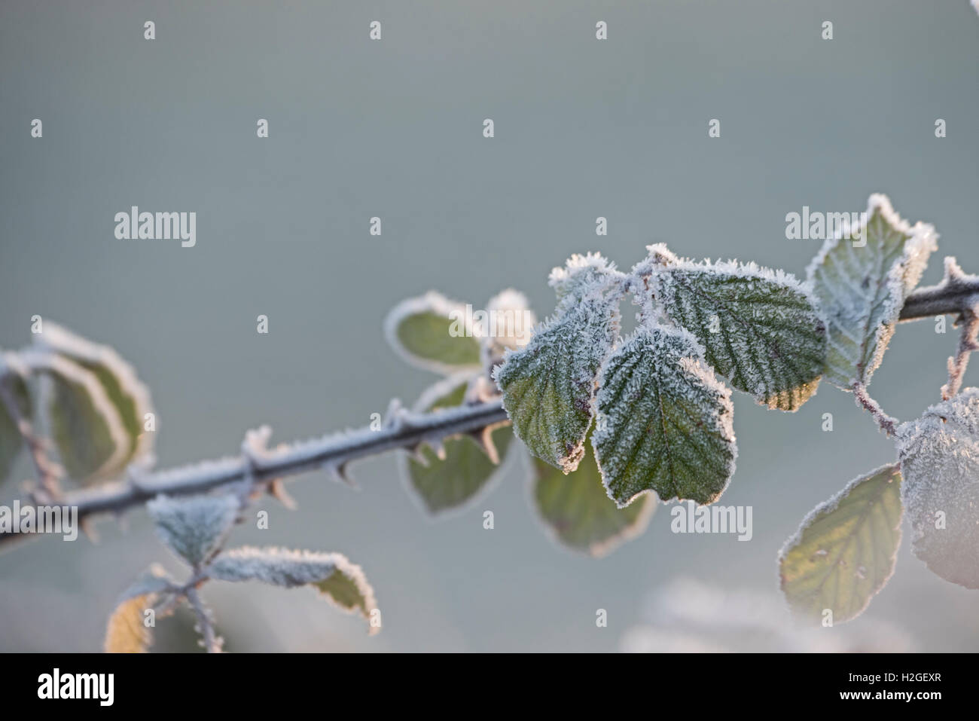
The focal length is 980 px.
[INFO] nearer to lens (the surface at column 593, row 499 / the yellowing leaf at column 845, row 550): the yellowing leaf at column 845, row 550
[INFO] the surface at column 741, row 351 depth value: 0.182 m
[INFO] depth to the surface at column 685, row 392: 0.171 m
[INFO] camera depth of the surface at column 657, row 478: 0.173 m
